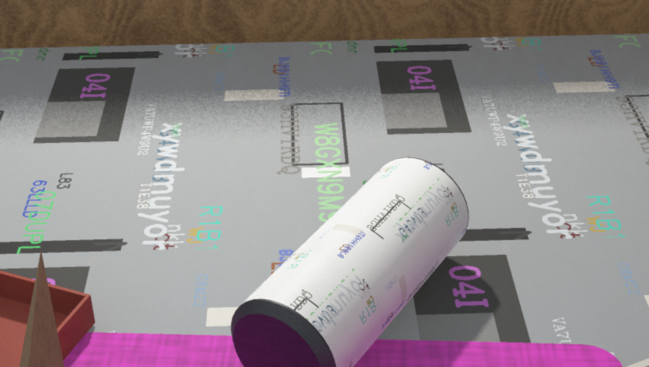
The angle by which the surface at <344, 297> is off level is 39 deg.
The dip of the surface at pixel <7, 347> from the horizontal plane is 0 deg.
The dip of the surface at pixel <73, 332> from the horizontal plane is 90 deg.
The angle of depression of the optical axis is 34 deg.
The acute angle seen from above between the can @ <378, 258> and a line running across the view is 58 deg.
